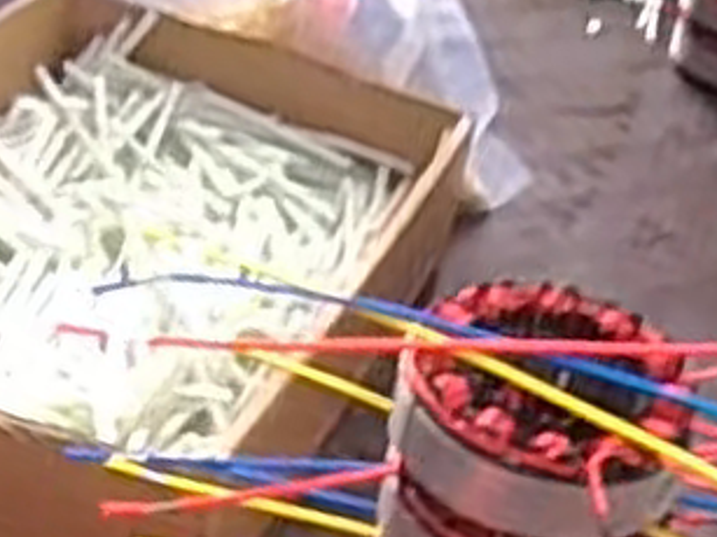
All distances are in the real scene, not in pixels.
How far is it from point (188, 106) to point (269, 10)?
82 millimetres

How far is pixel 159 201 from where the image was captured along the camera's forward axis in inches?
28.72

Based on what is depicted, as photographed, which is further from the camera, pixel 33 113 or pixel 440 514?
pixel 33 113

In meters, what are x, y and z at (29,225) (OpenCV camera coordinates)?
(-0.151, -0.020, 0.707)

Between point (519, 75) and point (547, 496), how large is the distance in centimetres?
59.9

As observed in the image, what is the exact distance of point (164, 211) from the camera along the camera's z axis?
720 millimetres

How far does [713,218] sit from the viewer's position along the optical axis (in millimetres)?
887

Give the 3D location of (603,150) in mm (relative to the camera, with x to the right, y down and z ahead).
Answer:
(147, -71, 933)

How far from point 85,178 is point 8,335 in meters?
0.123

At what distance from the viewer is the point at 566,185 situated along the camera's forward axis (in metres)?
0.890

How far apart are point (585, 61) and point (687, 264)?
0.226 metres

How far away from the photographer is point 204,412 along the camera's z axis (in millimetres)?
600

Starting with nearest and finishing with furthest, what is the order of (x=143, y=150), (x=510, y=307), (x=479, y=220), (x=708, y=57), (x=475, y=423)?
(x=475, y=423), (x=510, y=307), (x=143, y=150), (x=479, y=220), (x=708, y=57)

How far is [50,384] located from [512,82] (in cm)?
47.0

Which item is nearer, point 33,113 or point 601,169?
point 33,113

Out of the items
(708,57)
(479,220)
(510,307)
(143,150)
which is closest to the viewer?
(510,307)

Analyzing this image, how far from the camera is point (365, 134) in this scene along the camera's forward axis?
76.7cm

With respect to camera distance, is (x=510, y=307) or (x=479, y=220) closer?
(x=510, y=307)

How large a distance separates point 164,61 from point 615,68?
34.9 cm

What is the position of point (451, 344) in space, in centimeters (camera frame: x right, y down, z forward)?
(2.6, 2.1, 43.6)

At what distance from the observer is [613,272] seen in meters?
0.840

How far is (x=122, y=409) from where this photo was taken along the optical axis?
0.586 metres

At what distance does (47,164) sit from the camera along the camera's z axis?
0.745 m
